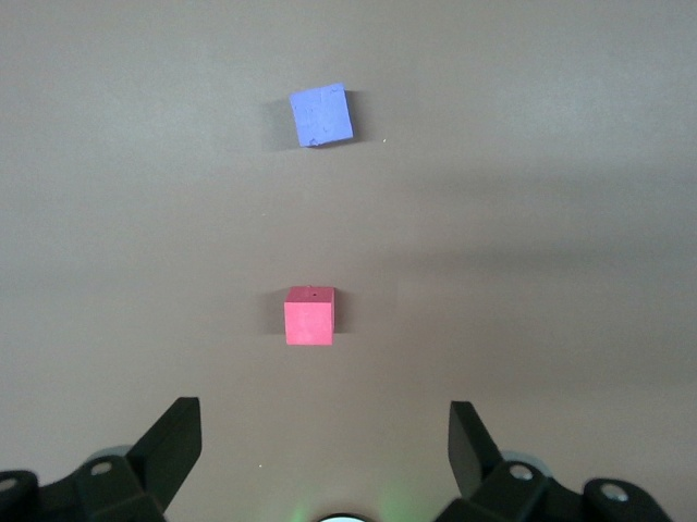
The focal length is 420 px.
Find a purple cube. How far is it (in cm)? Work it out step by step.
Location: (320, 109)
Edges: (316, 88), (327, 143)
Size in the image = sqrt((327 - 316)^2 + (143 - 88)^2) = 56 px
Physical size: about 6.1 cm
Depth = focal length * physical size / size in the image = 420 * 6.1 / 56 = 45.8 cm
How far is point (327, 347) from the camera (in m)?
0.613
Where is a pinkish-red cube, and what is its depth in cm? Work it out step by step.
Location: (308, 305)
Edges: (309, 286), (309, 344)
Size in the image = 344 - 286 = 58 px
Physical size: about 7.9 cm
Depth = focal length * physical size / size in the image = 420 * 7.9 / 58 = 57.2 cm
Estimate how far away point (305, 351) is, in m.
0.615
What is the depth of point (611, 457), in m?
0.664
